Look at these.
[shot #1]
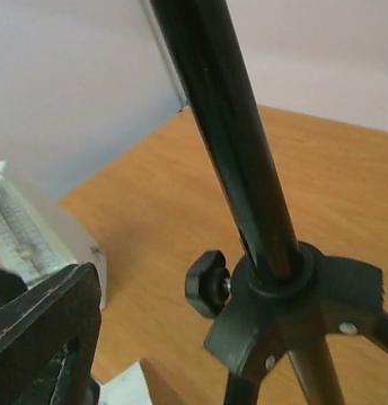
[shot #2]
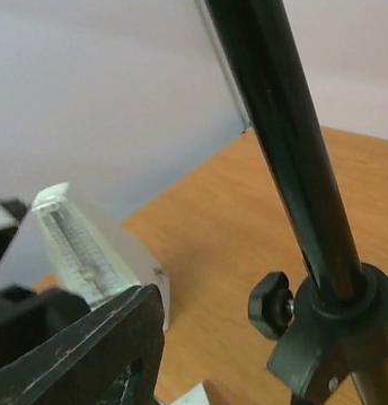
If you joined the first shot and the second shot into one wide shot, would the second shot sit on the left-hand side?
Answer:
Yes.
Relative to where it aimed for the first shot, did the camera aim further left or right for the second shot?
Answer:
Left.
